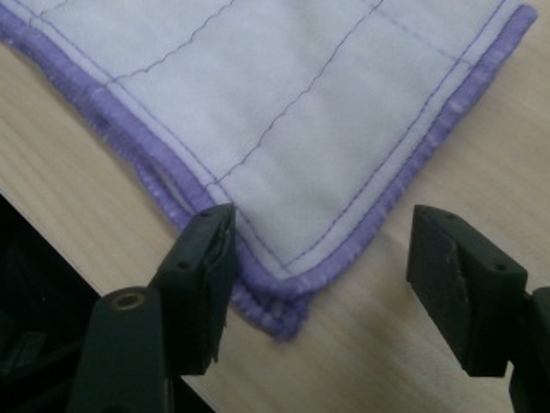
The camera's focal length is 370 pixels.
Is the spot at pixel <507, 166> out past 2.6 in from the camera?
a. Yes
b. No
a
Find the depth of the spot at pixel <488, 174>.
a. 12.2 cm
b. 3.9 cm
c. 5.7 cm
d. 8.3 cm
a
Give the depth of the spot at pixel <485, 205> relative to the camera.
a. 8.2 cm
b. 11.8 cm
b
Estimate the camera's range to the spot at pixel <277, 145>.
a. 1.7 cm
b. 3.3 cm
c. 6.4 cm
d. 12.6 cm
d
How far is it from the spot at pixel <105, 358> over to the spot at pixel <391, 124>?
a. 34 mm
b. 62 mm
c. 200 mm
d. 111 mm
d
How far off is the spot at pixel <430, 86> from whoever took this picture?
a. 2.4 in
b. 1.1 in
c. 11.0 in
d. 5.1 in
d
